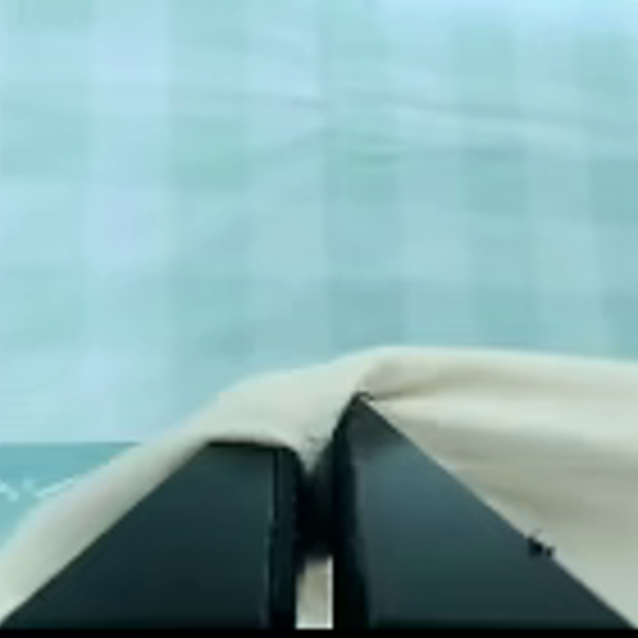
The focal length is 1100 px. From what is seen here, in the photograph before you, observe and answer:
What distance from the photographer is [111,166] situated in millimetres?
498

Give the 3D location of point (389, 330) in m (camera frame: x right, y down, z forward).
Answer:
(0.034, 0.005, 0.528)

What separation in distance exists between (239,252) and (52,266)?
86 mm

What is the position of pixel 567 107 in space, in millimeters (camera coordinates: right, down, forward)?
(137, -117, 596)

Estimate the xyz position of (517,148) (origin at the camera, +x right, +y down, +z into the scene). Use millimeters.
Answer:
(106, -91, 579)

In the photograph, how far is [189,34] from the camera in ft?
1.734

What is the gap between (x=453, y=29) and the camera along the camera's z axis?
0.580m

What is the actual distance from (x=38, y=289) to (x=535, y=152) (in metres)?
0.272

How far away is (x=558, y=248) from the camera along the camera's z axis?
573 mm

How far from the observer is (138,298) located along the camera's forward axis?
48.8cm

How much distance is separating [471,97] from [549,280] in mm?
105

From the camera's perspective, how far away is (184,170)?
511 millimetres

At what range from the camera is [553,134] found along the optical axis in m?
0.589

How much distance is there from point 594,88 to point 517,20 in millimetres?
58

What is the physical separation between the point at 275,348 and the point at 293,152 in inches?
3.91

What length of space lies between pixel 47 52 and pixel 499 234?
24.0 centimetres

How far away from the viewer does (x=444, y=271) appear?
0.546m

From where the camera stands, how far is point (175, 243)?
0.501 metres
